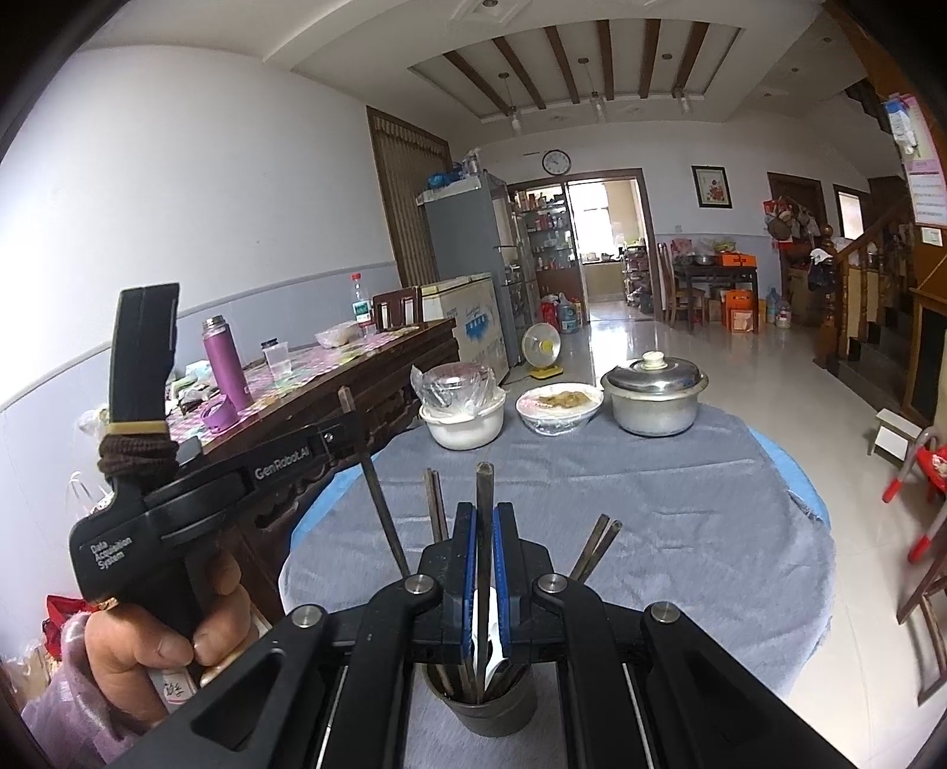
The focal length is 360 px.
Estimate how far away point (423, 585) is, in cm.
8.1
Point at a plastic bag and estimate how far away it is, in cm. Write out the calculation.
Pixel: (451, 391)
Edges: (414, 391), (494, 389)
Apparent span = √((494 - 414)² + (391 - 389)²) = 80 px
Real span ≈ 16.2 cm
Distance from the camera = focal length × real span / apparent span = 360 × 16.2 / 80 = 72.9 cm
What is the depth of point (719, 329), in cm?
342.0
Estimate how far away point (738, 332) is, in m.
3.225
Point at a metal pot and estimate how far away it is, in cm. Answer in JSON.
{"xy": [652, 391], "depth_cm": 60.1}
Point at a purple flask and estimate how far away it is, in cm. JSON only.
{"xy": [218, 340], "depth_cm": 56.2}
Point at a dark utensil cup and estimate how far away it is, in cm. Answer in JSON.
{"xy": [501, 716], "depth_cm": 20.3}
